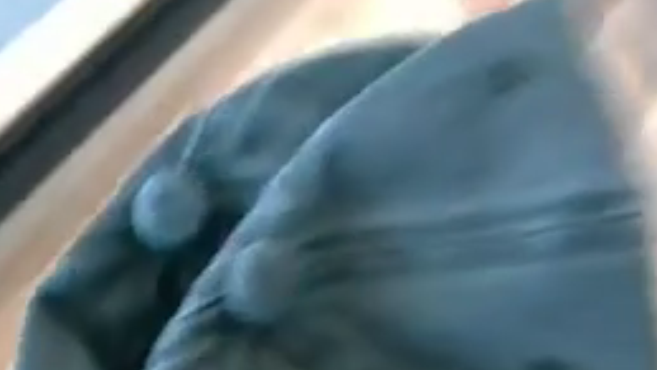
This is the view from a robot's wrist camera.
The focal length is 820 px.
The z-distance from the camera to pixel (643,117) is 44.9 cm.
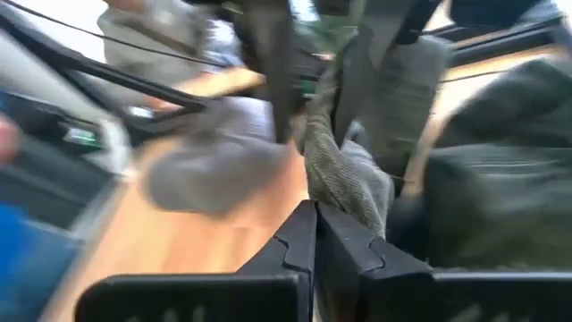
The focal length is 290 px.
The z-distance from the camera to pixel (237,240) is 38.4 cm.
